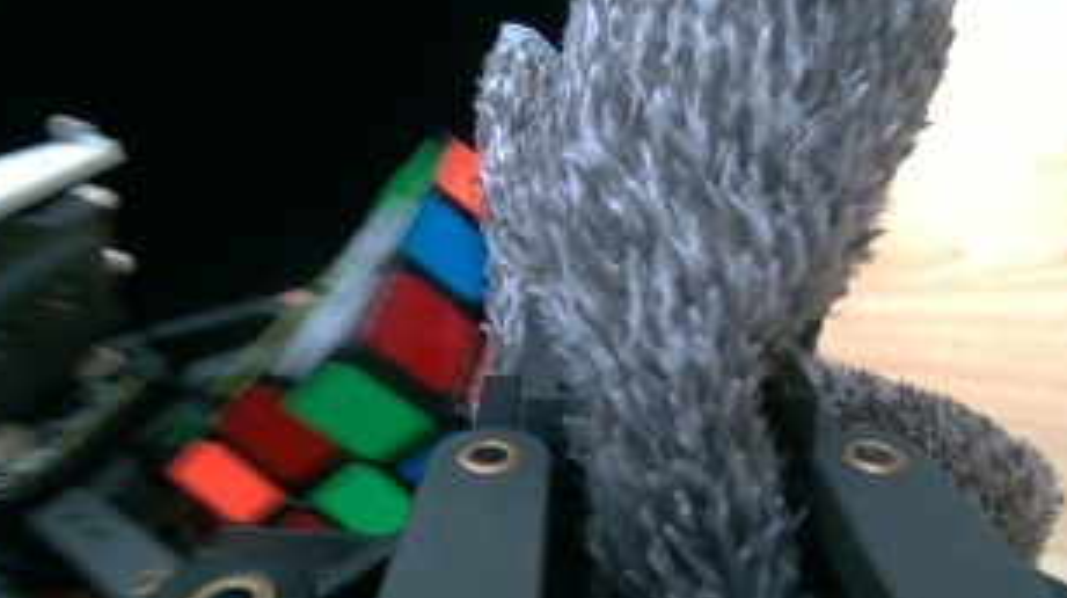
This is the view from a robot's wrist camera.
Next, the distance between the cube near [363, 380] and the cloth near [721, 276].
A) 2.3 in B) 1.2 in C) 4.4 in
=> A
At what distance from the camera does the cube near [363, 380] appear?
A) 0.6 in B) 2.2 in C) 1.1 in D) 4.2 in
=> D
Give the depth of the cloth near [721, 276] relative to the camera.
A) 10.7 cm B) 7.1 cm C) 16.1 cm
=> B
